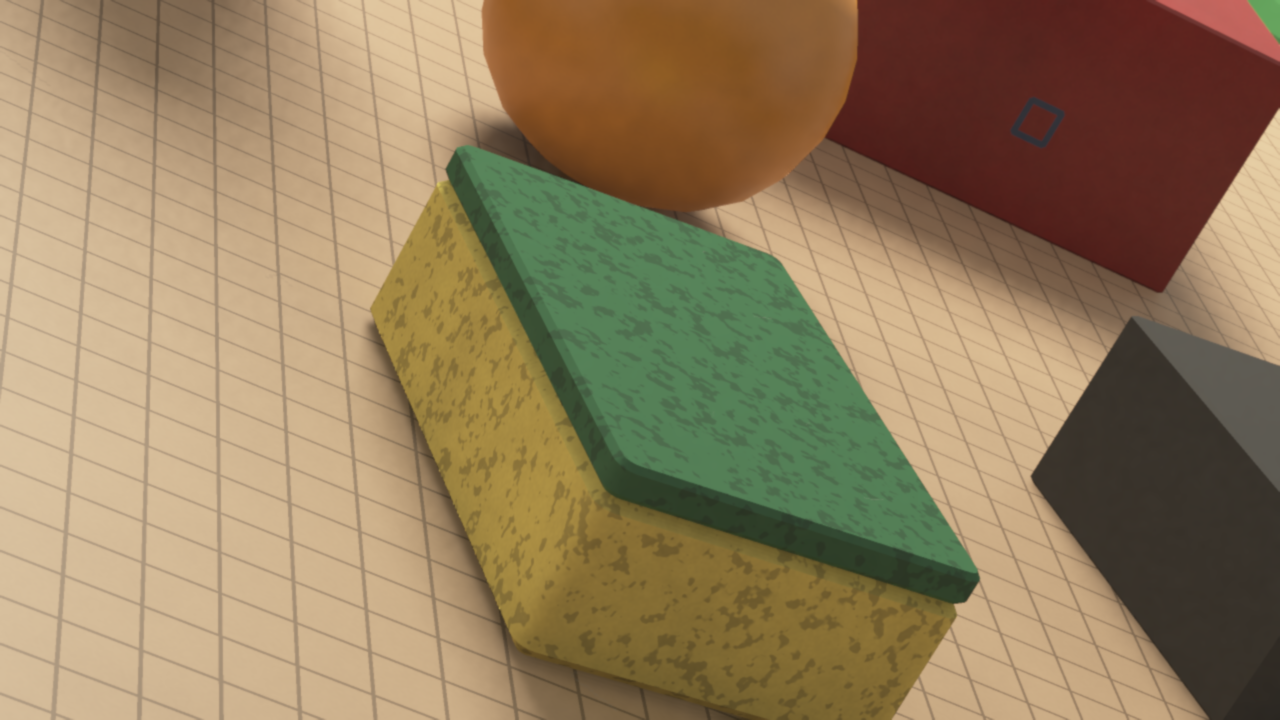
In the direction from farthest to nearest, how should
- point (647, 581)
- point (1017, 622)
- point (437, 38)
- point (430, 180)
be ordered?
point (437, 38), point (430, 180), point (1017, 622), point (647, 581)

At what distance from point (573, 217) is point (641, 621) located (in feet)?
0.290

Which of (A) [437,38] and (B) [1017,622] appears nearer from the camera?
(B) [1017,622]

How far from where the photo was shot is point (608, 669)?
518 mm

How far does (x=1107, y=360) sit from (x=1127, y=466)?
24 mm

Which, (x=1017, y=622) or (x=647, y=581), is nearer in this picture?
(x=647, y=581)

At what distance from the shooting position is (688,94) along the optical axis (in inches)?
26.32

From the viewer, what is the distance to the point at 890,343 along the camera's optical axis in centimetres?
71.6

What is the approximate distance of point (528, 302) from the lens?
540 millimetres

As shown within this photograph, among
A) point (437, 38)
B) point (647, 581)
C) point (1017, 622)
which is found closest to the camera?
point (647, 581)

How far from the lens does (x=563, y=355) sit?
526mm

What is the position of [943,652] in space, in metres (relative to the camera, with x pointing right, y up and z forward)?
(0.051, -0.049, 0.592)

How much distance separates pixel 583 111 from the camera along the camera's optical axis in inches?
26.55

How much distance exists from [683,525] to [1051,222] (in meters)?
0.340

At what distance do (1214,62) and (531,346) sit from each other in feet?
1.065

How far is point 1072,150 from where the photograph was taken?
0.824m

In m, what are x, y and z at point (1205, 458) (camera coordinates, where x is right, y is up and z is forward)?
(0.104, -0.018, 0.644)

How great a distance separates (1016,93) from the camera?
816 millimetres

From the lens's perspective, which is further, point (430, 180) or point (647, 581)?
point (430, 180)

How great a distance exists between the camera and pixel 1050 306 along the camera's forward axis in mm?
792

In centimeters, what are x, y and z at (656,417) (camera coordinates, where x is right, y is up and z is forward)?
(0.2, -0.9, 52.1)

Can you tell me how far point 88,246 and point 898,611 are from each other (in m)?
0.143

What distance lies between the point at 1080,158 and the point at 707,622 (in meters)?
0.332
